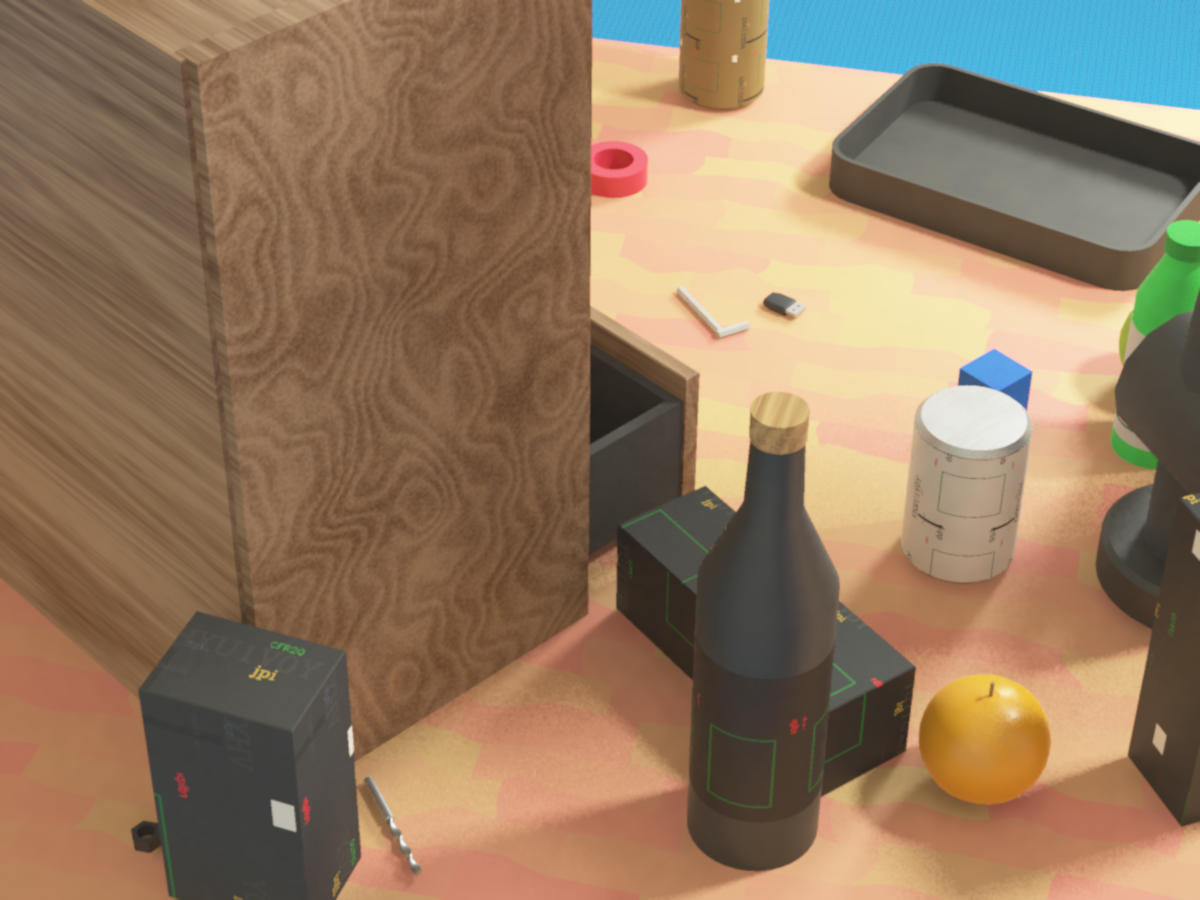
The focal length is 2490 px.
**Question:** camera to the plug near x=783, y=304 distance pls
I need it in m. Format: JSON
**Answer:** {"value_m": 1.83}

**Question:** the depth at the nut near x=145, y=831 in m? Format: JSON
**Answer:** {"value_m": 1.43}

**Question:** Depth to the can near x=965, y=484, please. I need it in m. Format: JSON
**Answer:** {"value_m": 1.55}

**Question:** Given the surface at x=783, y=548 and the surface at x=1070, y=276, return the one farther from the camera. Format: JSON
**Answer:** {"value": "surface at x=1070, y=276"}

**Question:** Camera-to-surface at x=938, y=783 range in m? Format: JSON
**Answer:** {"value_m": 1.44}

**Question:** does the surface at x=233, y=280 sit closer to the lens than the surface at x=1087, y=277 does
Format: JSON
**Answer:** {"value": true}

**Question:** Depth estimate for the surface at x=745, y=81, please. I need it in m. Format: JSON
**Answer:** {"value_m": 2.05}

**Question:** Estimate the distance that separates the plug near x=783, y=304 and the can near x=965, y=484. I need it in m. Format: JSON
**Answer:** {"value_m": 0.33}

